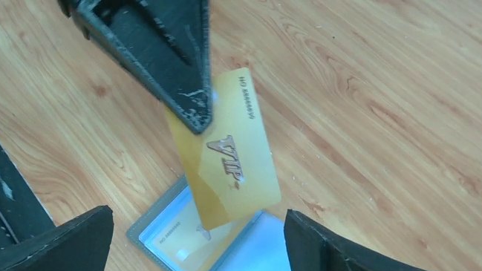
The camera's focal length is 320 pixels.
Query: Suppose the wrist-camera picture is spun 180 degrees. Of the tan credit card @ (225, 154) or the gold card @ (192, 245), which ends up closer to the image's bottom?
Result: the tan credit card
Query: In a depth visualization where nearer surfaces are drawn brighter, which would appear darker, the tan credit card @ (225, 154) or the gold card @ (192, 245)?
Result: the gold card
Query: Moving straight from the camera at a steady speed, which of the tan credit card @ (225, 154) or the gold card @ (192, 245) would be reached sooner?
Result: the tan credit card
